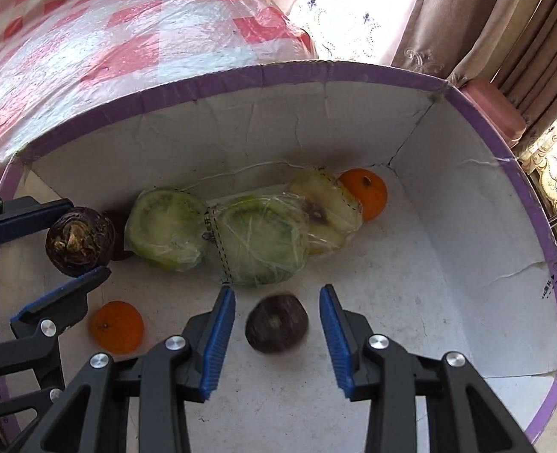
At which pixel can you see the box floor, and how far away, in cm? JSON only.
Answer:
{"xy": [408, 289], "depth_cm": 20.1}

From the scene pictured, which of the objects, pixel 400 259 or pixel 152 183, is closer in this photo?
pixel 152 183

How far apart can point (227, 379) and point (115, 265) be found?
0.124 metres

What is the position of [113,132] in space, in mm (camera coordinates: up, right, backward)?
(52, -91, -119)

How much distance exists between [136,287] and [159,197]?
0.236ft

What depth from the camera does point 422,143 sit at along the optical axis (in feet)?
0.654

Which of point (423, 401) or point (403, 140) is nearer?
point (423, 401)

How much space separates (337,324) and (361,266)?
12.8 cm

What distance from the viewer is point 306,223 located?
0.548ft

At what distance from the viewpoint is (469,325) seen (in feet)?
0.595

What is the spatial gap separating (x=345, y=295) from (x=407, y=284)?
0.059 m

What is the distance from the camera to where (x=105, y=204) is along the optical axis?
6.66 inches

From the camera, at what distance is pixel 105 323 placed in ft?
0.476

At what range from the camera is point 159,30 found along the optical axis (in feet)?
0.478

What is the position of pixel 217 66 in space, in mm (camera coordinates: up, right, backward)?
(90, -34, -126)

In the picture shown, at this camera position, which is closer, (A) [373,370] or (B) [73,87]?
(A) [373,370]

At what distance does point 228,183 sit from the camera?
0.204m

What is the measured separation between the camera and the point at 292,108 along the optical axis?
0.155 meters
